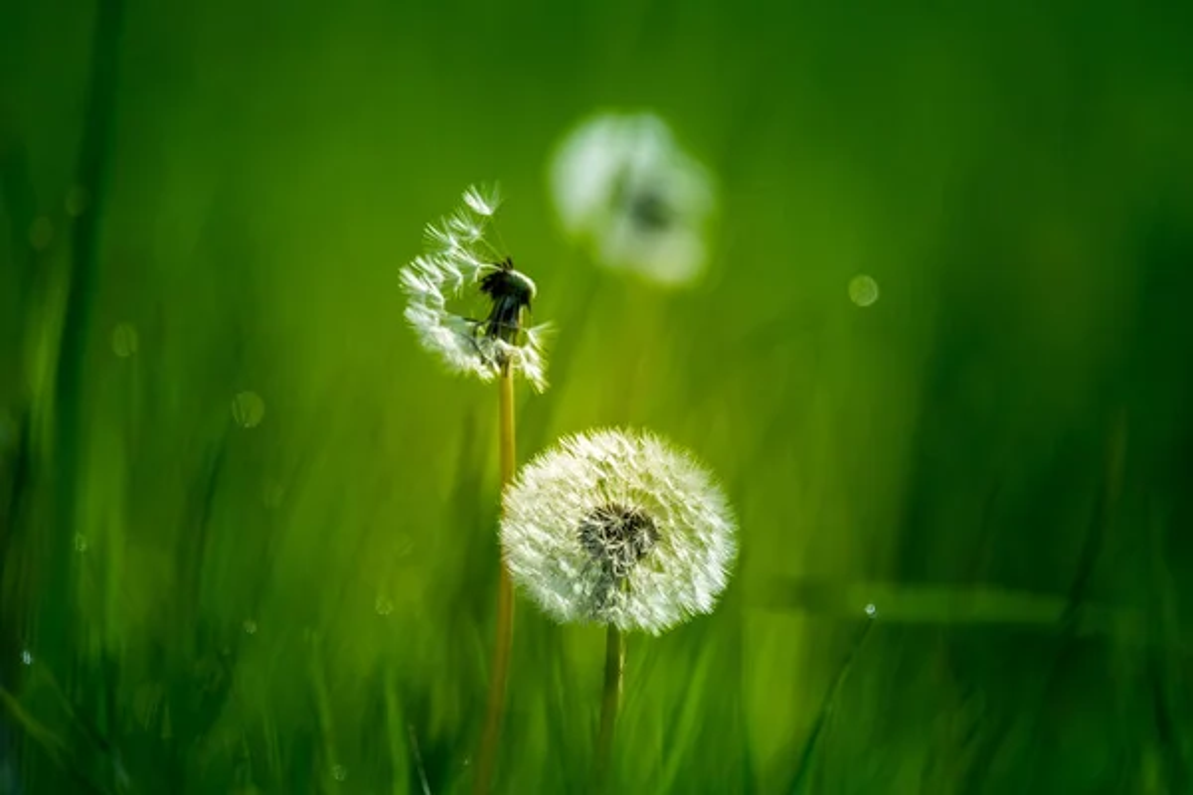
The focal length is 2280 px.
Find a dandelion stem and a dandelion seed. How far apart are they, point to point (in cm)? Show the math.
Dandelion stem: at (609, 700), depth ≈ 41.1 cm
Dandelion seed: at (619, 531), depth ≈ 44.4 cm
Gap across the image ≈ 2.9 cm
Depth gap = 44.4 - 41.1 = 3.3 cm
Straight-line distance = √(gap across the image² + depth gap²) = √(2.9² + 3.3²) = 4.4 cm
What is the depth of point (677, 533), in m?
0.45
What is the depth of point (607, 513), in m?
0.45
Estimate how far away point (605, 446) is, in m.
0.45
